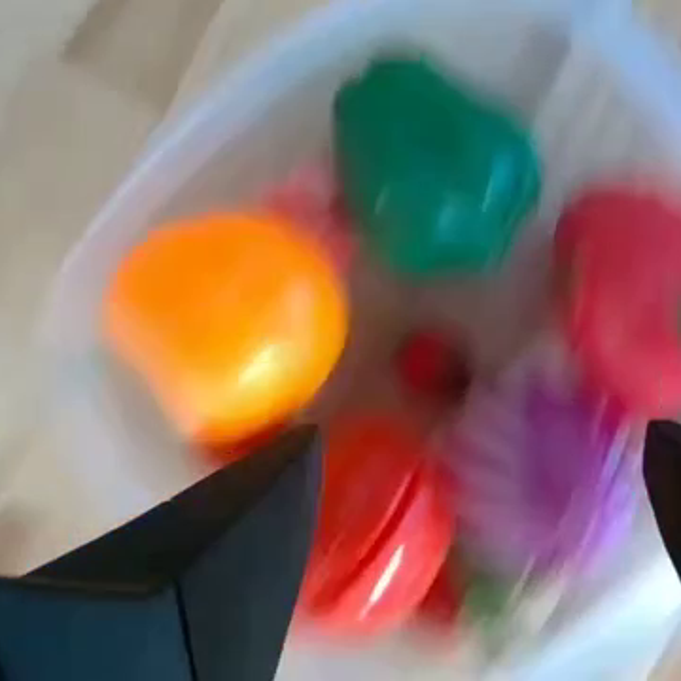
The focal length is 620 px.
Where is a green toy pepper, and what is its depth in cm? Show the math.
Location: (439, 169)
Edges: (335, 123), (515, 227)
Apparent size = √((515 − 335)² + (227 − 123)²) = 208 px
Real size ≈ 5.0 cm
Distance = focal length × real size / apparent size = 620 × 5.0 / 208 = 14.9 cm
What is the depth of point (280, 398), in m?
0.14
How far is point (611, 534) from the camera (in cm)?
16.1
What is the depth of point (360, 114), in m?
0.15
